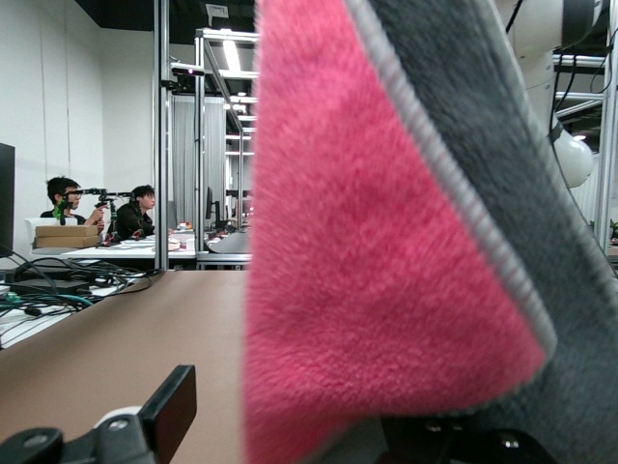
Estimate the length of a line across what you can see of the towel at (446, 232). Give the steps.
Actual span ≈ 9.2 cm
Edges: (252, 232), (589, 232)
Span in the image = 589 - 252 = 337 px
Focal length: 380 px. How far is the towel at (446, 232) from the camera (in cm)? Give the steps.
Distance = focal length * actual span / span in the image = 380 * 9.2 / 337 = 10.4 cm
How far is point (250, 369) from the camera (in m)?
0.105
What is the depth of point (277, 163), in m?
0.103
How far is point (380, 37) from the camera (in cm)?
9.7
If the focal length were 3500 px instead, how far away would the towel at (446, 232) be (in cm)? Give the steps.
Distance = focal length * actual span / span in the image = 3500 * 9.2 / 337 = 95.5 cm
